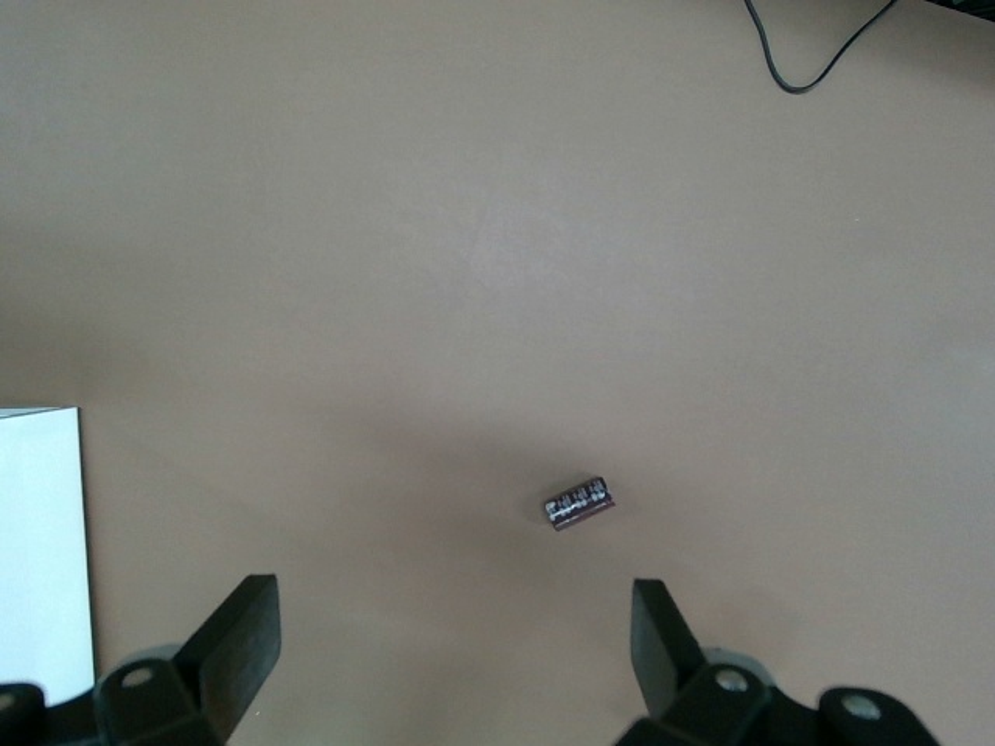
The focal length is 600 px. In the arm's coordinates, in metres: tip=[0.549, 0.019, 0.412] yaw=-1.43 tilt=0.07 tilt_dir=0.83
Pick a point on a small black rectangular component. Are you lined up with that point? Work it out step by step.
Small black rectangular component: at (588, 498)
Spot straight below the gripper: (506, 412)
Offset right in the picture: about 0.076 m
Offset up in the picture: about -0.078 m
Picture right, in the arm's axes = (cos(yaw), sin(yaw)) = (cos(-1.43), sin(-1.43)) = (0.140, -0.990)
Picture up, in the arm's axes = (-sin(yaw), cos(yaw)) = (0.990, 0.140)
Move = offset right * picture right + offset up * picture up = 0.076 * (0.140, -0.990) + (-0.078) * (0.990, 0.140) = (-0.067, -0.086) m
New position = tip + move = (0.549, 0.019) + (-0.067, -0.086) = (0.482, -0.067) m
Length of the move = sqrt((-0.067)^2 + (-0.086)^2) = 0.109 m
Lined up (within 0.02 m)? 0.109 >= 0.02, so no
